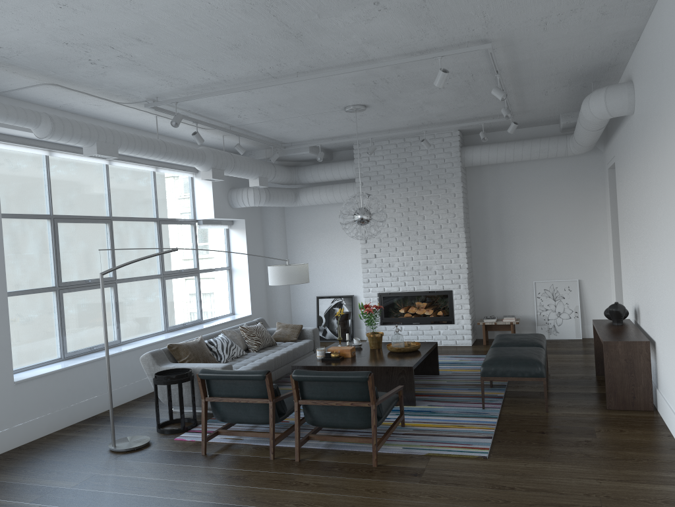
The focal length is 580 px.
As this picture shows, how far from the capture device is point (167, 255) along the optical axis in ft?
88.4

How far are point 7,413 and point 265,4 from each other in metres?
4.23

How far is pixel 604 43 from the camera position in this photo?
5.05 metres

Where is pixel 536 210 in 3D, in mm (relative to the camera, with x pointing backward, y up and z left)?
(-8914, 658, -3031)

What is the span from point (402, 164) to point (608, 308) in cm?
393

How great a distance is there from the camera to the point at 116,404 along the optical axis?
21.5 feet

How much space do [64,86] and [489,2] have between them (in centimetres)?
372

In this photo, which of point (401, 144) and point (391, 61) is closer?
point (391, 61)

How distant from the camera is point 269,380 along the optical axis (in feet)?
15.1

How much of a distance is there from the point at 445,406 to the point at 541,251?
13.6 feet

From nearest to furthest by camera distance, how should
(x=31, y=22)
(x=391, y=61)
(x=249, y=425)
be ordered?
1. (x=31, y=22)
2. (x=391, y=61)
3. (x=249, y=425)

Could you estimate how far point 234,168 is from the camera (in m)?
7.91

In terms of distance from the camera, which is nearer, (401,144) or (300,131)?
(300,131)

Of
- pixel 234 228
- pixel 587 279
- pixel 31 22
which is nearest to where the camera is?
pixel 31 22

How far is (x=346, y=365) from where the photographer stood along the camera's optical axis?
600 cm

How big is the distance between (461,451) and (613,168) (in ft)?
17.8

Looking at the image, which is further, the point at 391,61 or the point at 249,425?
the point at 249,425

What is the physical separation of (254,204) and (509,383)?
186 inches

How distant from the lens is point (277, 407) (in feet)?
15.9

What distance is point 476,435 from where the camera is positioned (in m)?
4.79

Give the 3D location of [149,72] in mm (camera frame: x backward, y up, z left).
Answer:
(-5007, 1550, 1612)

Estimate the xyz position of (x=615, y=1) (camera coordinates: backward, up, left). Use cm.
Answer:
(-413, 178, -196)

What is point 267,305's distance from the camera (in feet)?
33.4
